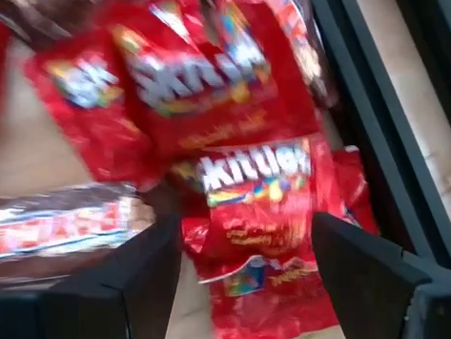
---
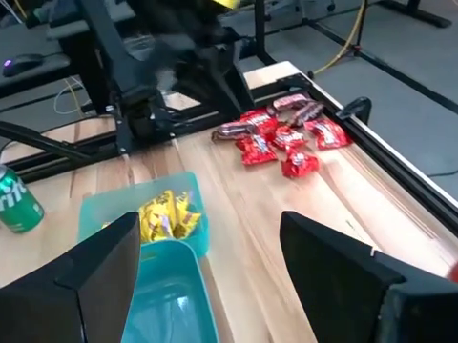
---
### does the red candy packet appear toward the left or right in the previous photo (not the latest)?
left

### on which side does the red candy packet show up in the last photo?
right

